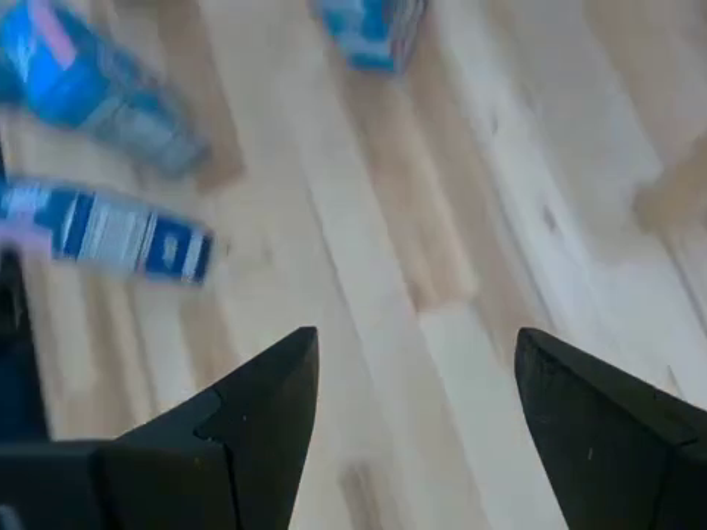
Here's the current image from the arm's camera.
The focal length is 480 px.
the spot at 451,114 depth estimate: 31.9 centimeters
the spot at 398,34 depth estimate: 31.6 centimeters
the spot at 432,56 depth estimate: 33.1 centimeters
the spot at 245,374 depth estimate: 8.0 centimeters
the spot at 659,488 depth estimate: 5.8 centimeters
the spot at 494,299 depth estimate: 28.7 centimeters
